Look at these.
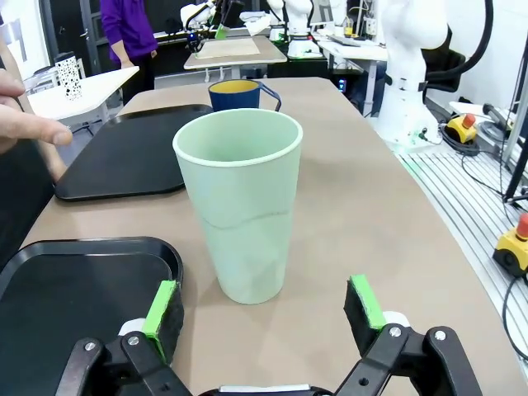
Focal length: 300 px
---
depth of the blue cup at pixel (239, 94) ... 39.6 cm
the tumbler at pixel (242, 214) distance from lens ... 18.4 cm
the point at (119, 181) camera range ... 42.9 cm
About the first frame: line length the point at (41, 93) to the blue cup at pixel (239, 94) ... 132.1 cm
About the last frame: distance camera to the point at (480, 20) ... 193.5 cm
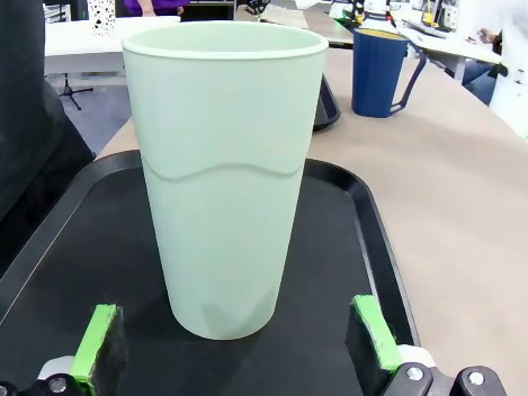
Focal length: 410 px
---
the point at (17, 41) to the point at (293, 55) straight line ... 30.8 cm
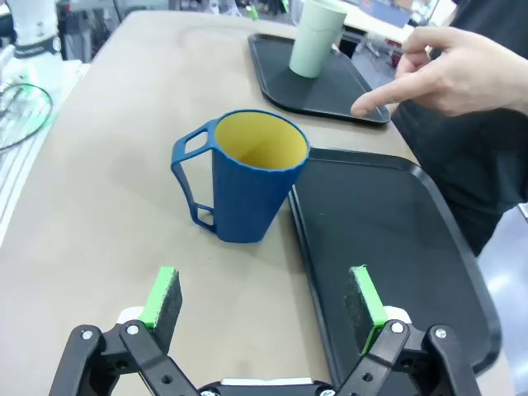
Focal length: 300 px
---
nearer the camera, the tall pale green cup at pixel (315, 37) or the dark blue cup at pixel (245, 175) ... The dark blue cup
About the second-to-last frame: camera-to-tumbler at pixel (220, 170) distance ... 15.4 cm
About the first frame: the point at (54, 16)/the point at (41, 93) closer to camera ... The point at (41, 93)
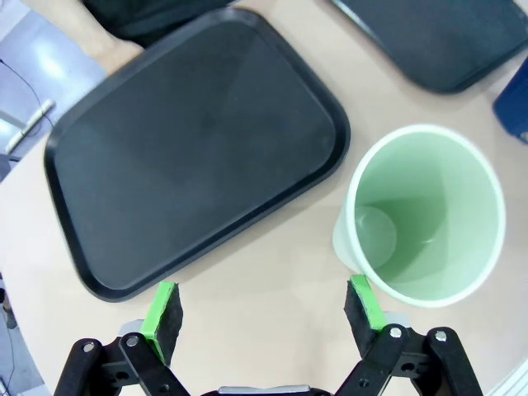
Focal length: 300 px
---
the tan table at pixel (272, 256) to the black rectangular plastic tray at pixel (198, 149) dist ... 13.5 cm
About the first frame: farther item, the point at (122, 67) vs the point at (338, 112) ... The point at (122, 67)
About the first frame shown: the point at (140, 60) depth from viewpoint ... 182.2 cm
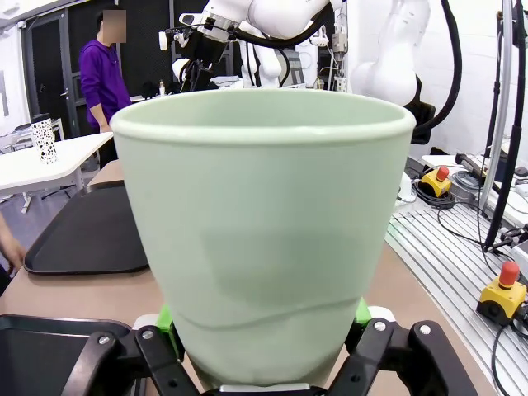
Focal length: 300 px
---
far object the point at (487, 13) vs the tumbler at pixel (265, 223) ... The point at (487, 13)
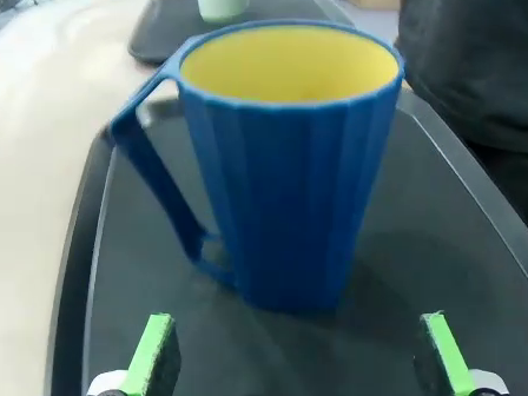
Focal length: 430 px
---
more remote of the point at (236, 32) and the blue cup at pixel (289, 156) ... The point at (236, 32)
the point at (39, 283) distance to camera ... 22.8 cm
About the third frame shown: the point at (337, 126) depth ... 49.2 cm
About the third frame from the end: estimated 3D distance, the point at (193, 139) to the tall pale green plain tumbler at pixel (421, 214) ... 23.5 cm
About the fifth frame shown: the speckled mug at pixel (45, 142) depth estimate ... 84.5 cm
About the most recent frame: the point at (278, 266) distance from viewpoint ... 17.6 cm
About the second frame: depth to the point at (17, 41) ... 30.8 cm
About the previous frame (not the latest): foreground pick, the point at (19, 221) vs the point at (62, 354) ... The point at (62, 354)
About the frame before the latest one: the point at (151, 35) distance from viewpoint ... 353.9 cm
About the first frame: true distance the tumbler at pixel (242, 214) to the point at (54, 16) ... 513.5 cm
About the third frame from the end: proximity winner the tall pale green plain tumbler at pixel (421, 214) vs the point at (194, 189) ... The tall pale green plain tumbler at pixel (421, 214)
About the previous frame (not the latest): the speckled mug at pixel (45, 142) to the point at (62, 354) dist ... 90.7 cm
